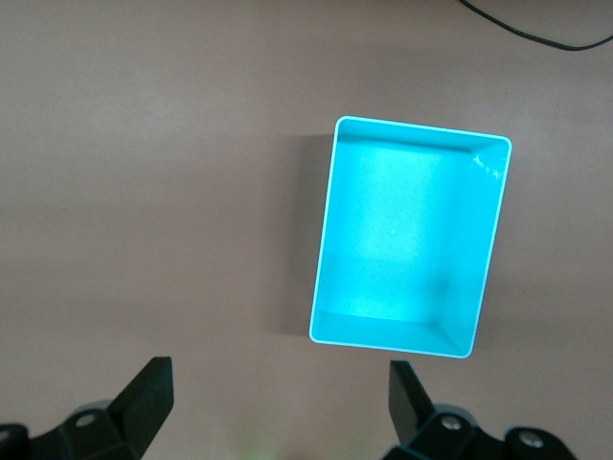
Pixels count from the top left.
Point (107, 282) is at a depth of 629 mm.
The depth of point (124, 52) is 576 mm.
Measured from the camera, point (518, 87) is 584 mm away.
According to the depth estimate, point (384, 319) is 636 mm from the camera.
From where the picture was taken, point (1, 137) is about 594 mm away.
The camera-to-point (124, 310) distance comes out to 637 mm.
